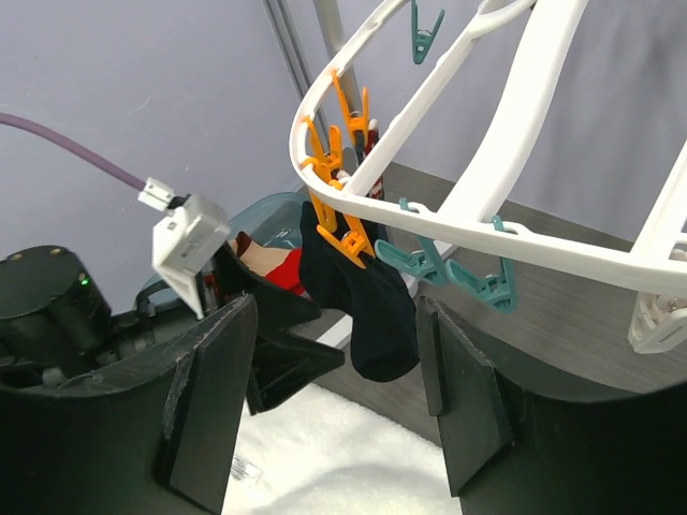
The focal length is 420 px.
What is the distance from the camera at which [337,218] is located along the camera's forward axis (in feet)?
1.067

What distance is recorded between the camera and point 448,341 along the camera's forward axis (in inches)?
4.59

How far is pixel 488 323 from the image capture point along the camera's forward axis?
604mm

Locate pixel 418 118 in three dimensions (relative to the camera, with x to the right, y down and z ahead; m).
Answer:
(0.049, -0.093, 0.283)

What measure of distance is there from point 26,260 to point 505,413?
28.6 centimetres

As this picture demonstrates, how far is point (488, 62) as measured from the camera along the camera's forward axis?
1.890ft

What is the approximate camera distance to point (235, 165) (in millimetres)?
853

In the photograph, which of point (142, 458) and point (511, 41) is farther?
point (511, 41)

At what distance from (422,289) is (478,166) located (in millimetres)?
474

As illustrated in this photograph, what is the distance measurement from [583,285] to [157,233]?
0.580 metres

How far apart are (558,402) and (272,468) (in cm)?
56.5

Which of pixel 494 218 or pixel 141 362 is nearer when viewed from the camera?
pixel 141 362

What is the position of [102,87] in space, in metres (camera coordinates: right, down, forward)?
(-0.368, -0.257, 0.632)

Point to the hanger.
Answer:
[580, 267]

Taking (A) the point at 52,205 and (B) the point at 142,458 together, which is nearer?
(B) the point at 142,458

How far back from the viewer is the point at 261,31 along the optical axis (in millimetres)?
774

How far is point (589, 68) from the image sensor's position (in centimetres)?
49.4

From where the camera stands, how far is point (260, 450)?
563mm
